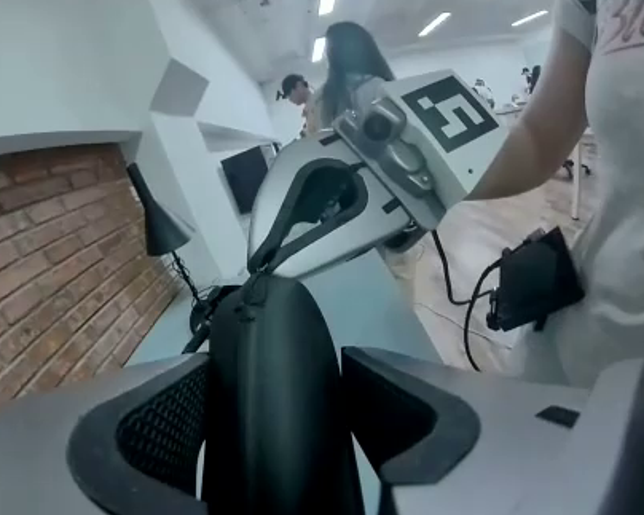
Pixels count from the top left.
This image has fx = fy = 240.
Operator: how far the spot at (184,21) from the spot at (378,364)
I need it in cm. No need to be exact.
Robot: 146 cm
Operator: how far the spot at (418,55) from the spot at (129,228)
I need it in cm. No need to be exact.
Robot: 467 cm
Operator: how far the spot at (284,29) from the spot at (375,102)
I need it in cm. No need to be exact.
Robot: 368 cm
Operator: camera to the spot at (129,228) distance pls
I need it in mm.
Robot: 694 mm
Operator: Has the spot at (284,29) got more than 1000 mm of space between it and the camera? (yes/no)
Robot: yes
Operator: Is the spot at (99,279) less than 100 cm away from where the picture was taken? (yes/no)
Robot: yes
